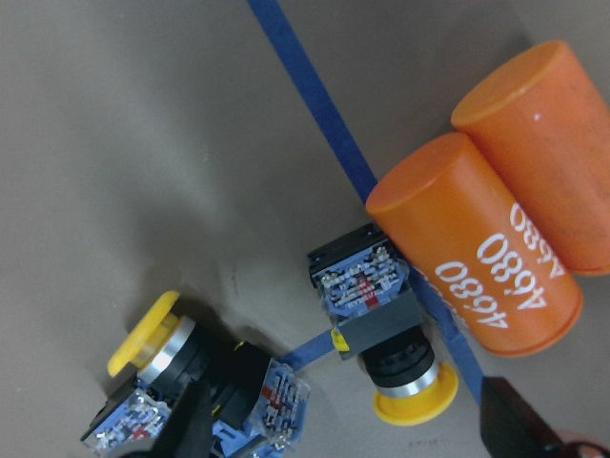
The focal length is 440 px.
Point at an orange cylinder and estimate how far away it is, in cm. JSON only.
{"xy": [443, 205], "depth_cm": 15.2}
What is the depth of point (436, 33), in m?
0.181
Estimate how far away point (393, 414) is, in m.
0.188
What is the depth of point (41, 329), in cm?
19.5
